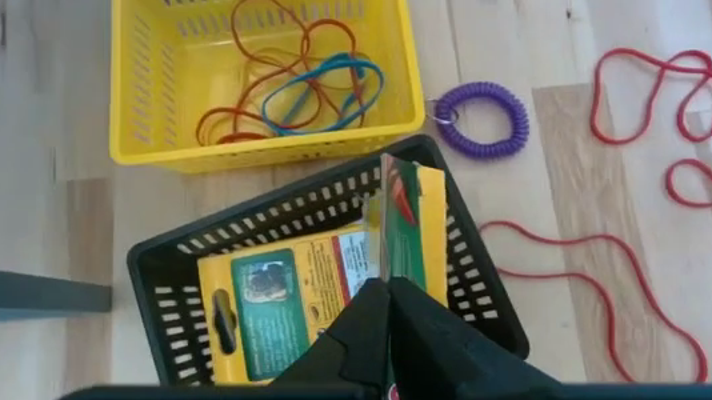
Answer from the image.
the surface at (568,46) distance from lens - 281 millimetres.
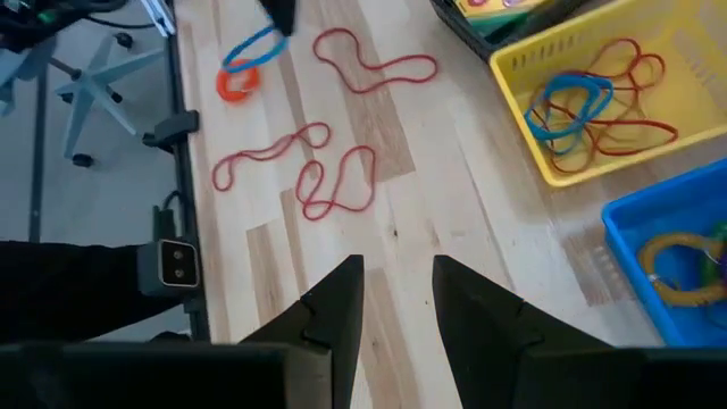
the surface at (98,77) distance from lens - 1584 millimetres.
